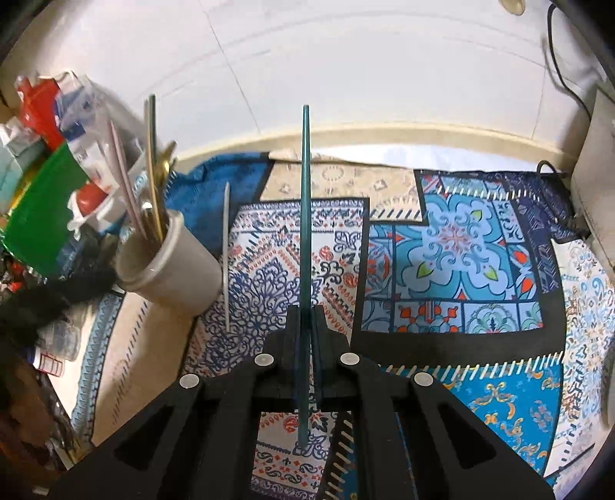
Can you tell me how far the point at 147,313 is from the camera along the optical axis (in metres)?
0.268

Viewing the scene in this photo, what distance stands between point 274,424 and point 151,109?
314 millimetres

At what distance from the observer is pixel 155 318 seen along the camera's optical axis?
26.0 cm

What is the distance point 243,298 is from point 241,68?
0.300m

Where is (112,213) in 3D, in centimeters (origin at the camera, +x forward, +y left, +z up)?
(29.8, 31.3, 6.8)

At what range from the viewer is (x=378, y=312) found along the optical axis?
196 millimetres

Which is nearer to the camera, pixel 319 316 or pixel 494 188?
pixel 319 316

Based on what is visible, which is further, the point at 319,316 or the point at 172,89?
the point at 172,89

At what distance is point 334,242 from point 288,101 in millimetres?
211

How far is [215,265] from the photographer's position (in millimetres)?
253

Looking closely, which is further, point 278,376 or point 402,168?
point 402,168

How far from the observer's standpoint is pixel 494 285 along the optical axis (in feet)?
0.557

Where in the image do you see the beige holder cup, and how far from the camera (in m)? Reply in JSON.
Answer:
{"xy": [169, 265], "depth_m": 0.181}

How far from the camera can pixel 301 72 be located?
240mm

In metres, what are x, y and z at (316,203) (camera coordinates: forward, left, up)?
(0.285, -0.019, 0.062)

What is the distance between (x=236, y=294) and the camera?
0.810 ft

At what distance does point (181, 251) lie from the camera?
0.635ft

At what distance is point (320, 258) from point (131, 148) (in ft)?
1.337
